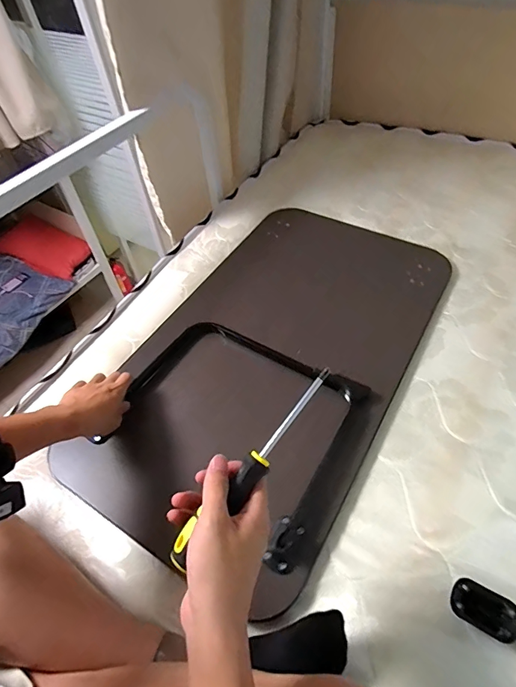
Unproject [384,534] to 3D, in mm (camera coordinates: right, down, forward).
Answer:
(153, 231, 478)

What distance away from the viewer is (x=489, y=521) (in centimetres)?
46.9

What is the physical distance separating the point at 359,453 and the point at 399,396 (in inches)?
4.45

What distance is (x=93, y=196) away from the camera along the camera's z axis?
2196 mm

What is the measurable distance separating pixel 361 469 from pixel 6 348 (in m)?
2.20

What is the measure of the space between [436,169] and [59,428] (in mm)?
961

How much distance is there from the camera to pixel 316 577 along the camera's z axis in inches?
17.90

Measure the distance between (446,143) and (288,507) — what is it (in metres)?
1.01

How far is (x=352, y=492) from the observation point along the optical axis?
511mm

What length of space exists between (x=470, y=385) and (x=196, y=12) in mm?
860

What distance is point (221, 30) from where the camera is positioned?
0.82 meters

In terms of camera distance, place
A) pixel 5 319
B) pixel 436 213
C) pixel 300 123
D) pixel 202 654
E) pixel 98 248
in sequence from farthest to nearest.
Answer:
pixel 98 248, pixel 5 319, pixel 300 123, pixel 436 213, pixel 202 654

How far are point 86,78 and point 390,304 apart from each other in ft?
6.05

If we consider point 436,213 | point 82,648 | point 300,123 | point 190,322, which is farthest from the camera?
point 300,123

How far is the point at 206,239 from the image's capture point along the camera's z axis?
0.85 m

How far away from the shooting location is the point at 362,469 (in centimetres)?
52.8

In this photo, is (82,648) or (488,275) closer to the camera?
(82,648)

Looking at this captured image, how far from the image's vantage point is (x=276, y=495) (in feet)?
1.61

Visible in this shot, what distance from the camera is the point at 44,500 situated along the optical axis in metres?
0.52

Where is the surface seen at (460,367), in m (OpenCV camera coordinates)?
(0.313, 0.037, 0.611)

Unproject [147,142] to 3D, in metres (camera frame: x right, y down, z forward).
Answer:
(-0.205, -0.373, 0.734)

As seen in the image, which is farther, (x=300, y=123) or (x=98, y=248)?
(x=98, y=248)
